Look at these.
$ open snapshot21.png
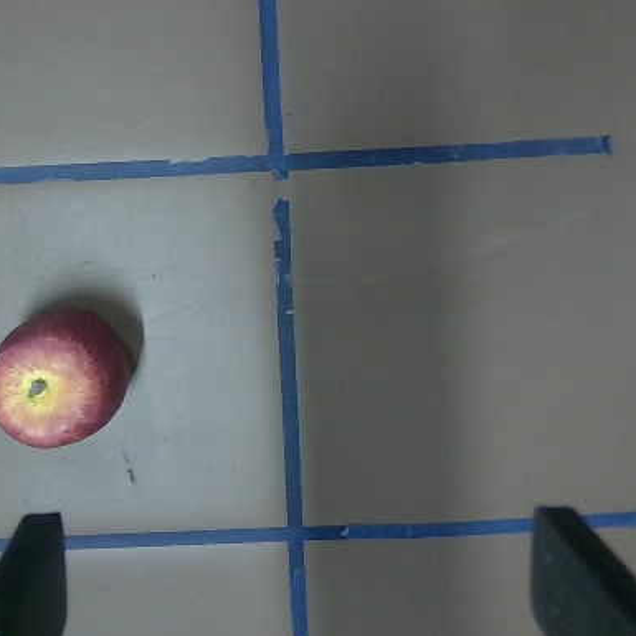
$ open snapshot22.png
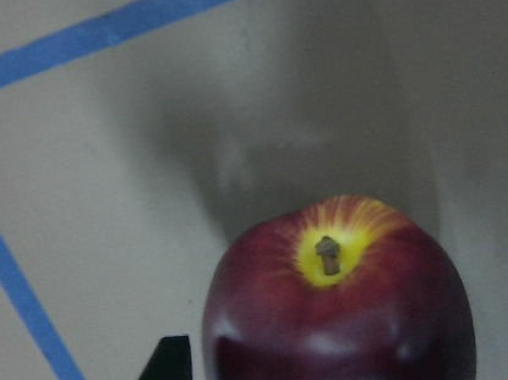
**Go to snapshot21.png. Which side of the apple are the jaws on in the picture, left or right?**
right

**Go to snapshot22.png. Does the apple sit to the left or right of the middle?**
right

